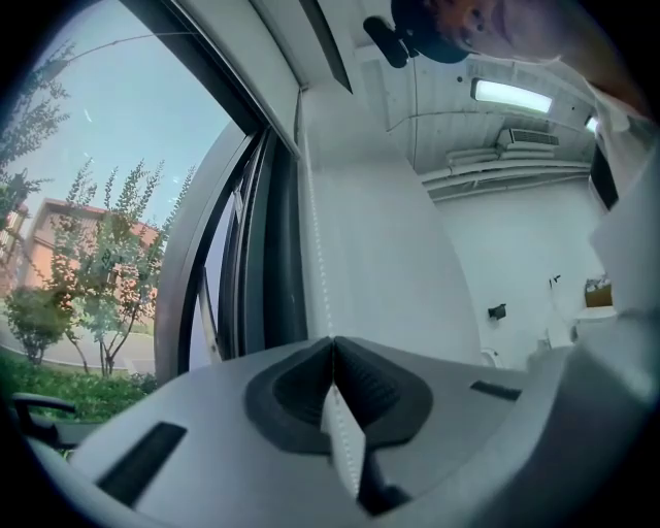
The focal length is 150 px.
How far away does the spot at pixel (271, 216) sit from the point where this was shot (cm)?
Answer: 25.9 cm
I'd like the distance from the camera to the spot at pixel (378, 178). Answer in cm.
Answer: 25.1 cm
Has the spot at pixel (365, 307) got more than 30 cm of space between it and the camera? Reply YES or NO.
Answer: NO
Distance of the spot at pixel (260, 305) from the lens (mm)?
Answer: 188 mm
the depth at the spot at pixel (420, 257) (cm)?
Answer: 19.1 cm
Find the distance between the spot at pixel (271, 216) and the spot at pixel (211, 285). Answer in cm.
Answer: 16.7 cm
